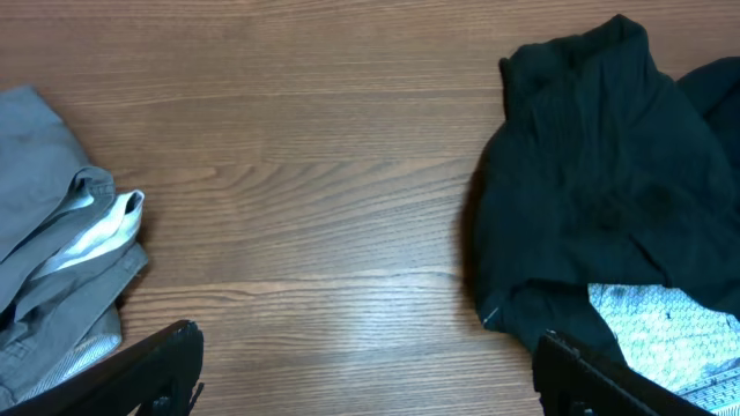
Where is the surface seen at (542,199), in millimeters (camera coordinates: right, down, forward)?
(170, -10, 371)

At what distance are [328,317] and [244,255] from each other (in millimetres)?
101

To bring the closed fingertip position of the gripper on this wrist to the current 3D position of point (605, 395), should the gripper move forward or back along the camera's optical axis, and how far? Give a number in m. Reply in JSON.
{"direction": "back", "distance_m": 0.027}

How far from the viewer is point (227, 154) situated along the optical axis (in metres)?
0.40

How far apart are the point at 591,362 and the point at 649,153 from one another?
16.50 inches

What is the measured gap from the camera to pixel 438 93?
1.483ft

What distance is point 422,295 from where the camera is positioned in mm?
367

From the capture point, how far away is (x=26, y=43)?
42.6cm

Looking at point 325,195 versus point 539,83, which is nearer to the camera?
point 325,195

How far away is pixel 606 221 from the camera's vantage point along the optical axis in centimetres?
36.0

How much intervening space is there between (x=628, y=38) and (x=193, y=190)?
0.51 metres

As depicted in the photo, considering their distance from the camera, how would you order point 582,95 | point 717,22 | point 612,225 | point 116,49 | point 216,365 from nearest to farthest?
point 216,365, point 612,225, point 582,95, point 116,49, point 717,22

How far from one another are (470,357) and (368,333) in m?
0.10

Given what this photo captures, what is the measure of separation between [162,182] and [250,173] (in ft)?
0.29

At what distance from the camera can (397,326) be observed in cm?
35.5

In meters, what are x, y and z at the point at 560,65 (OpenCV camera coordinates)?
(0.224, -0.171, 0.443)

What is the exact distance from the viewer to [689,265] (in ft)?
1.08

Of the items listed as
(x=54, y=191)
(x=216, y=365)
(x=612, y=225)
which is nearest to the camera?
(x=54, y=191)

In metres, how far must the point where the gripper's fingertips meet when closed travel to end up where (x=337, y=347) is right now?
0.27

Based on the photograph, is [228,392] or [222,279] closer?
[228,392]

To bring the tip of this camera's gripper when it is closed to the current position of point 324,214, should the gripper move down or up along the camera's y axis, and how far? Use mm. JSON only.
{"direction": "up", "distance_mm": 29}

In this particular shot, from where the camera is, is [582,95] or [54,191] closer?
[54,191]

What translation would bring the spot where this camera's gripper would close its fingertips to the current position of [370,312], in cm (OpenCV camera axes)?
(0.0, 6.4, 26.2)

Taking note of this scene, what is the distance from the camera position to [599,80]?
0.41 m

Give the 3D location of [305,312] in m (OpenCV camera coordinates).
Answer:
(-0.062, 0.097, 0.352)

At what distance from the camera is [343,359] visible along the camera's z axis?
0.34 meters

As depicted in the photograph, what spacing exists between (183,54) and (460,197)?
363mm
